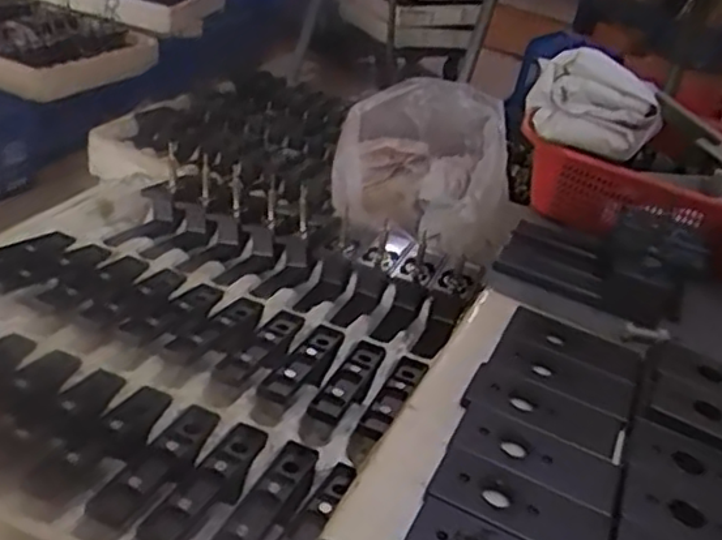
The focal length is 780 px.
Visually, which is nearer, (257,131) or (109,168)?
(109,168)

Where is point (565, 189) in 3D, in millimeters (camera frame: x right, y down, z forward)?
(211, -83, 796)

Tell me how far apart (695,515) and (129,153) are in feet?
3.897

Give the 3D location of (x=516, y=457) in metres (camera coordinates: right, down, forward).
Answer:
(0.099, 0.119, 0.493)

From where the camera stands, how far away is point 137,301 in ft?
2.688

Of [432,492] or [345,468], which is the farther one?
[345,468]

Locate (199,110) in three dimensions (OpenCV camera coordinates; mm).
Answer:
(-335, -332, 1631)

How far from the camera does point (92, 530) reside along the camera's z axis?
1.849ft

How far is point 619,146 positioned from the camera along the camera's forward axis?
74.9cm

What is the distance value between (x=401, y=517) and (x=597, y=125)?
0.465 m

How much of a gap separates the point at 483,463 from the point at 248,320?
1.335 ft

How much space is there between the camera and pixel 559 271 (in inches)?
28.23

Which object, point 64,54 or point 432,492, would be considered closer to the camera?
point 432,492

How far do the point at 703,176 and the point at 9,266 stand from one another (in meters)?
0.753

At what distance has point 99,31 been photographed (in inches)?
94.20

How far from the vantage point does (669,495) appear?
47.3 centimetres

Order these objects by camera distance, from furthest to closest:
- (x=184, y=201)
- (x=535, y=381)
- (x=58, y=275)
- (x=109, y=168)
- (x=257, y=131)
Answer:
(x=257, y=131)
(x=109, y=168)
(x=184, y=201)
(x=58, y=275)
(x=535, y=381)

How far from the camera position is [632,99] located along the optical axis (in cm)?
73.7

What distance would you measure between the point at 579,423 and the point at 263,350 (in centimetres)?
33.5

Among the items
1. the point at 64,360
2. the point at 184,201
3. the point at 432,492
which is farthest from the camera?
the point at 184,201

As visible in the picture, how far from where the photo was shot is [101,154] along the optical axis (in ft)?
4.668

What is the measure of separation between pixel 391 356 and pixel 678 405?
1.076 feet

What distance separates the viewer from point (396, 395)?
29.54 inches
